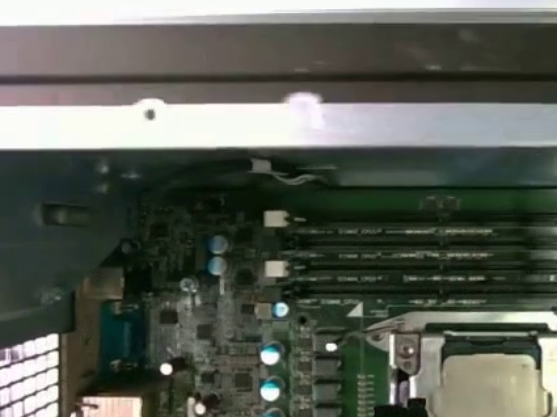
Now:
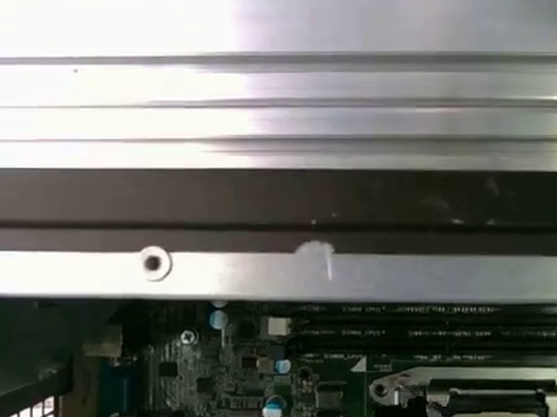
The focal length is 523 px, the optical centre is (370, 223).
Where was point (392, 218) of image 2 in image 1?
[374, 67]
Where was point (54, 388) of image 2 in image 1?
[57, 325]
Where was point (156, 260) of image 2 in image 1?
[153, 113]
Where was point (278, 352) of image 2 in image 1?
[276, 294]
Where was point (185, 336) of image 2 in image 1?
[185, 284]
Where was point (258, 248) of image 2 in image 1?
[249, 99]
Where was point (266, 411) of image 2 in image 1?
[265, 354]
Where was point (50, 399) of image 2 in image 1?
[54, 336]
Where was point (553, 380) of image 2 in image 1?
[546, 324]
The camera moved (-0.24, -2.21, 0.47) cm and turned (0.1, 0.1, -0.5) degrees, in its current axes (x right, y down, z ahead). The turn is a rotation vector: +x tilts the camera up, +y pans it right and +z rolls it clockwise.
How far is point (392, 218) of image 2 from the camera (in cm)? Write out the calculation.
Same point in image 1: (374, 67)
Lens distortion: small
Corrected for the turn = (374, 67) rotated by (-0.1, -0.1, 0.5) degrees = (374, 68)
Parallax in y = 68 − 218 = -150 px
Pixels from centre = 68 − 223 = -155 px
Depth = (focal length × move down − pixels from centre × move ahead) ÷ parallax = (523 × (-2.21) − (-155) × 0.47) ÷ (-150) = (-1155.83 − (-72.85)) ÷ (-150) = -1082.98 ÷ (-150) = 7.2 cm
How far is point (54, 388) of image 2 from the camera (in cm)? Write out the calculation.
Same point in image 1: (57, 325)
Lens distortion: small
Corrected for the turn = (57, 325) rotated by (-0.1, -0.1, 0.5) degrees = (55, 323)
Parallax in y = 323 − 388 = -65 px
Pixels from centre = 323 − 223 = 100 px
Depth = (focal length × move down − pixels from centre × move ahead) ÷ parallax = (523 × (-2.21) − 100 × 0.47) ÷ (-65) = (-1155.83 − 47) ÷ (-65) = -1202.83 ÷ (-65) = 18.5 cm
